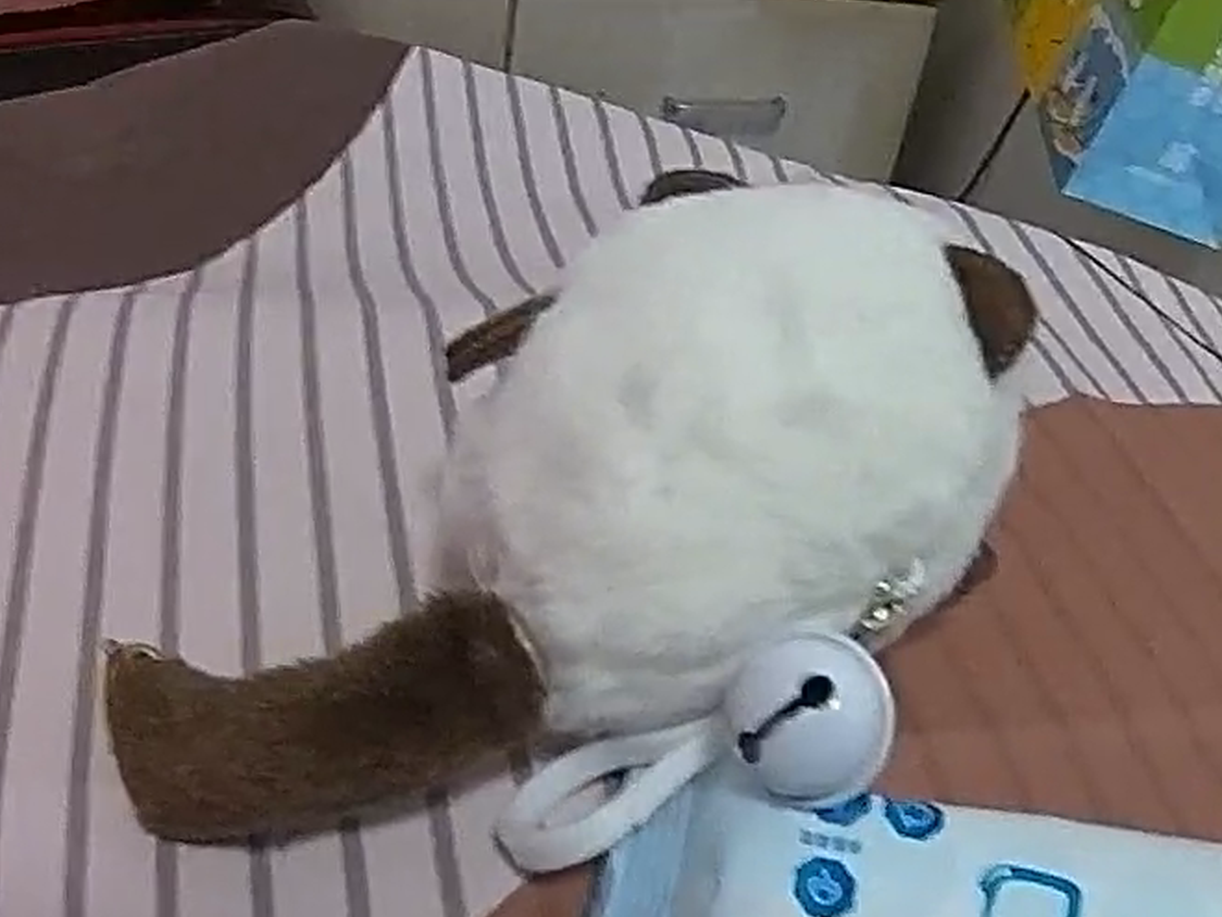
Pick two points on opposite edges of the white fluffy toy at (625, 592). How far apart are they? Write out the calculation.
Physical size ≈ 10.8 cm
Edge pixels: (392, 803), (994, 260)
Apparent size = √((994 − 392)² + (803 − 260)²) = 811 px
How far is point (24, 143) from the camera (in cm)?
32.6
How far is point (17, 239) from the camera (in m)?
0.28
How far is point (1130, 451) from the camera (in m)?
0.29
